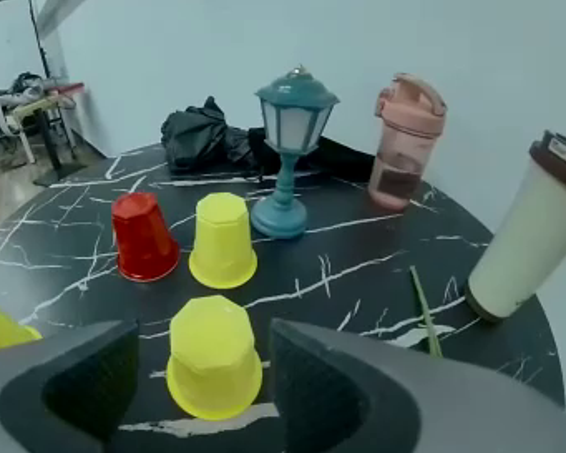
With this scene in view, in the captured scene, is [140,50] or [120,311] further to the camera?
[140,50]

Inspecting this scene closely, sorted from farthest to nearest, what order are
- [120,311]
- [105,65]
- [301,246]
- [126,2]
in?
[105,65]
[126,2]
[301,246]
[120,311]

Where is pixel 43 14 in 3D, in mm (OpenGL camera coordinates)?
(-2034, 1996, -1107)

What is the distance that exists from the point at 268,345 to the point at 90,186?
0.389m

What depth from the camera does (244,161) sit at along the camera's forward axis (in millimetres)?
434

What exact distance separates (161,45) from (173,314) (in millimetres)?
991

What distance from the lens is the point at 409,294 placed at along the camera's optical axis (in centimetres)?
27.6

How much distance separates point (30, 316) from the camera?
165mm

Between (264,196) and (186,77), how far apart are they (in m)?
0.676

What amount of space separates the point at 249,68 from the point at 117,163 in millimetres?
437

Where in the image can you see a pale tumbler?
(528, 224)

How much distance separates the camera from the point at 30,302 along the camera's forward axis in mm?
174

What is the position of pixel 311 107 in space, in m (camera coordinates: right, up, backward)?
(0.030, 0.107, -0.218)

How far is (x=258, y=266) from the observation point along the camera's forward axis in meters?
0.278

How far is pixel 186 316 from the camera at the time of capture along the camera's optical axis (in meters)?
0.138

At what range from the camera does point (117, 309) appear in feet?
0.663

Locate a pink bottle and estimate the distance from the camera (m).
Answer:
(404, 143), 0.341 m

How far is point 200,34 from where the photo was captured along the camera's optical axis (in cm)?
61.8

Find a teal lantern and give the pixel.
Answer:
(294, 150)

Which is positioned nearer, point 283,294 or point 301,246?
point 283,294
